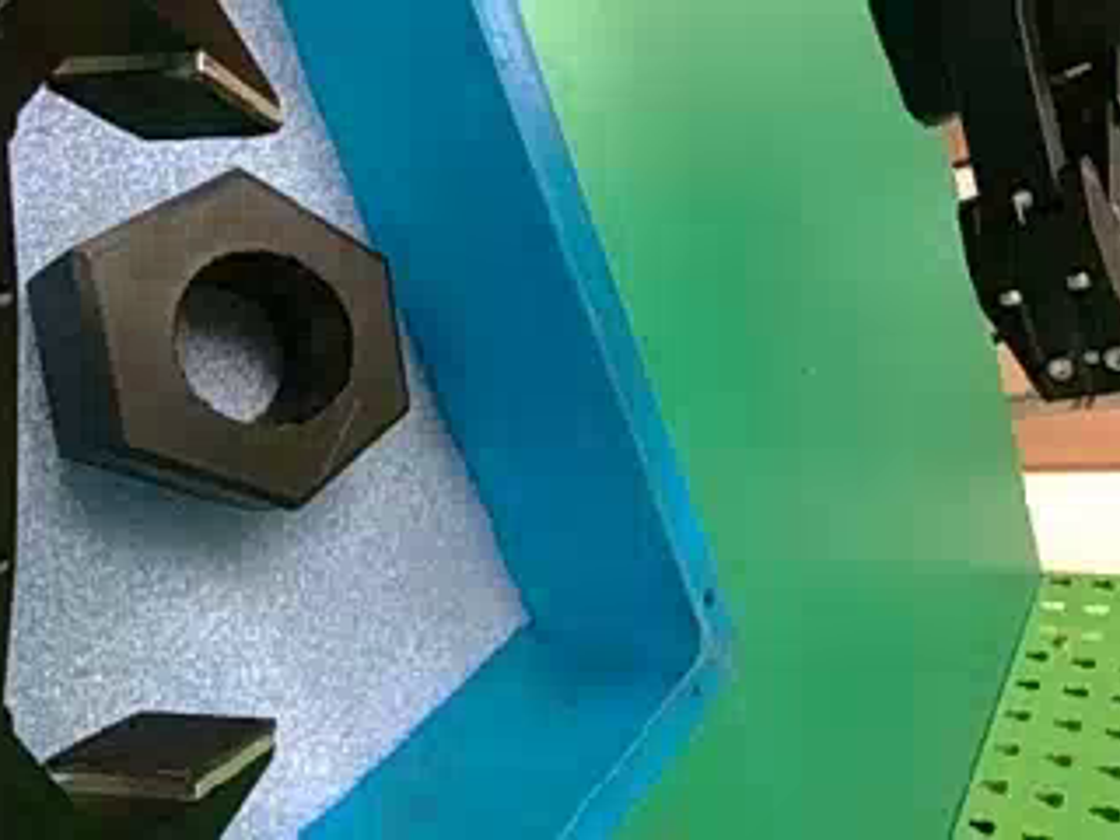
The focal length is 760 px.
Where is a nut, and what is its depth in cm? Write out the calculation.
Position in the image: (232, 239)
Edges: (192, 194), (248, 500)
Size in pixels = √((248 − 192)² + (500 − 194)²) = 311 px
Actual size ≈ 8.4 cm
Distance = focal length × actual size ÷ size in pixels = 760 × 8.4 ÷ 311 = 20.5 cm
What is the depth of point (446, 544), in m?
0.302
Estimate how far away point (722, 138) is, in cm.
50.7
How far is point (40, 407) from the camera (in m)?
0.205
